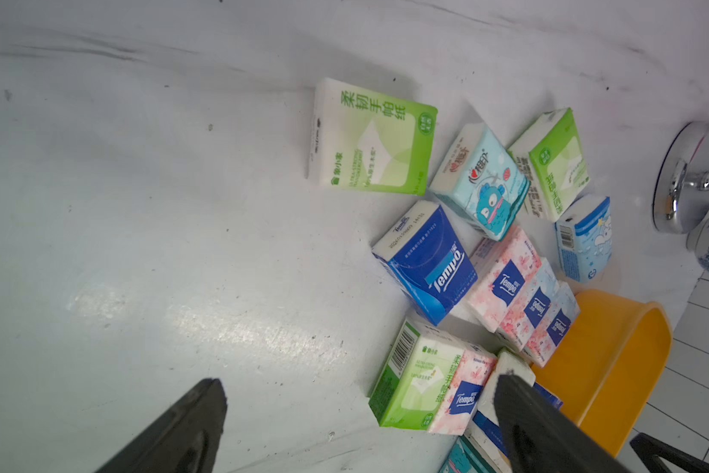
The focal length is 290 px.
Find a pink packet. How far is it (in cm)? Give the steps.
Position in the image: (453, 417)
Endpoints: (445, 433), (482, 349)
Apparent size = √((482 − 445)² + (433 − 349)²) = 92 px
Real size ≈ 7.7 cm
Depth = focal length × real size ÷ apparent size = 290 × 7.7 ÷ 92 = 24.3 cm
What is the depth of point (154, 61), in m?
0.13
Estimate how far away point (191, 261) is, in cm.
15.7
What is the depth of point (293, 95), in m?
0.16
